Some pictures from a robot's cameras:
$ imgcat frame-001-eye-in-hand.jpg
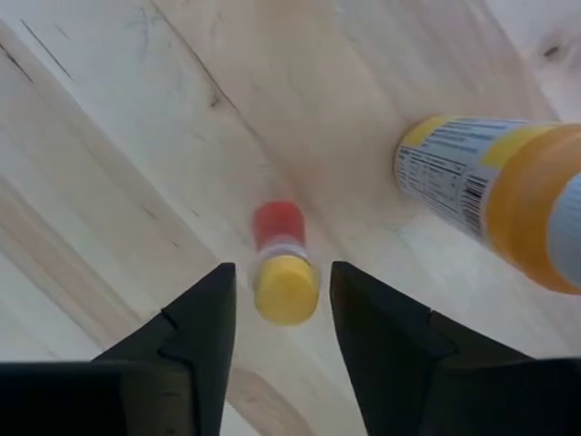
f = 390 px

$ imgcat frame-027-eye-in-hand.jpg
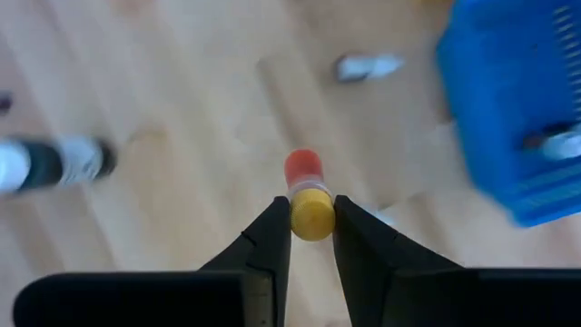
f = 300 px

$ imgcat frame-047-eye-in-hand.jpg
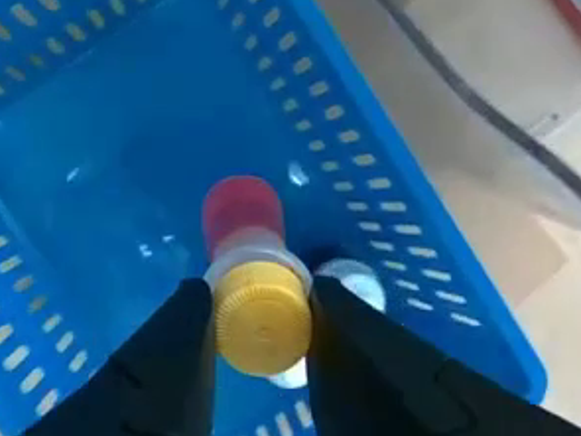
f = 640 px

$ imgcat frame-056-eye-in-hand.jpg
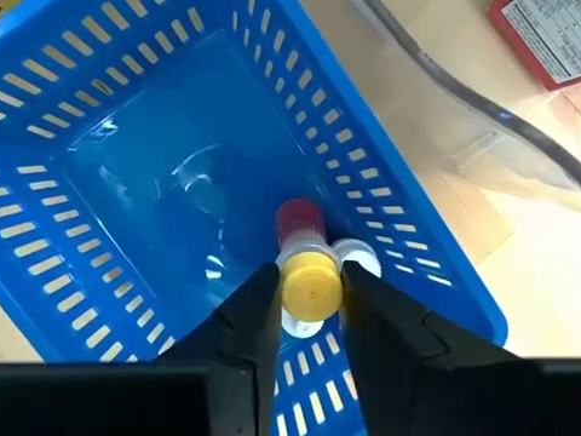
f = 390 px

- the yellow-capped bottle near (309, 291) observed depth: 9.9cm
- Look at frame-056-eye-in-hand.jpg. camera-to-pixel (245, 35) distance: 14.1cm
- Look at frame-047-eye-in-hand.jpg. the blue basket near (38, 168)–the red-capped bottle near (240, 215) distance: 8.0cm
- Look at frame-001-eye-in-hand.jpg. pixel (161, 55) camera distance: 13.7cm
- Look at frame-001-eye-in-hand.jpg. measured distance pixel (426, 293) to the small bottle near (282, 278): 9.4cm
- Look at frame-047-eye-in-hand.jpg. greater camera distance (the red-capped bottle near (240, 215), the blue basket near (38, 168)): the blue basket
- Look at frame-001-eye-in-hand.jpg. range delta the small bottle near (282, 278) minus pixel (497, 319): -7.6cm
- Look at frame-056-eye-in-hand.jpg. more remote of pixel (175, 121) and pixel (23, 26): pixel (175, 121)
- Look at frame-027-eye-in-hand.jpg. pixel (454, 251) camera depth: 24.8cm
